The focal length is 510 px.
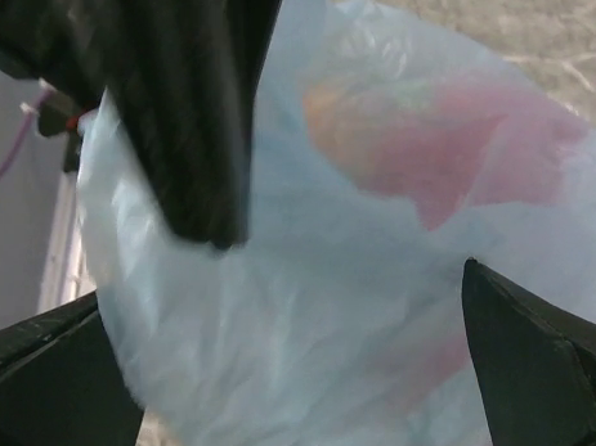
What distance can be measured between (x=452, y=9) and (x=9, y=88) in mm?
536

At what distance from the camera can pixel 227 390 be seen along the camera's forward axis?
11.3cm

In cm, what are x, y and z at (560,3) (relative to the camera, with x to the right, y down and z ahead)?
(17.4, -14.6, 31.9)

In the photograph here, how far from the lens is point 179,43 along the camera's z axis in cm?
6.3

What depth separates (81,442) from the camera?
10.3 cm

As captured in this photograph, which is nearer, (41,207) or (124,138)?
(124,138)

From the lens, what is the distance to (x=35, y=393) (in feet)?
0.286

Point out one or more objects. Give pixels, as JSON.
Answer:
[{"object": "fake fruits", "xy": [426, 136]}]

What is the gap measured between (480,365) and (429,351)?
0.016m

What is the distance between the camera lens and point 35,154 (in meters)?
0.554

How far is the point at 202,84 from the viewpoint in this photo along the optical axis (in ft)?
0.216

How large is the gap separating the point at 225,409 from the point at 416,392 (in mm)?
56

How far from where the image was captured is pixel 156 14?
61 mm

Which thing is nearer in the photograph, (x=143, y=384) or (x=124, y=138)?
(x=124, y=138)

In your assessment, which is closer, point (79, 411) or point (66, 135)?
point (79, 411)

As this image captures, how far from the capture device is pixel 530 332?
9.7 centimetres

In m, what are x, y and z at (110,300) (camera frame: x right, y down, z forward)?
(-0.040, 0.016, 0.111)
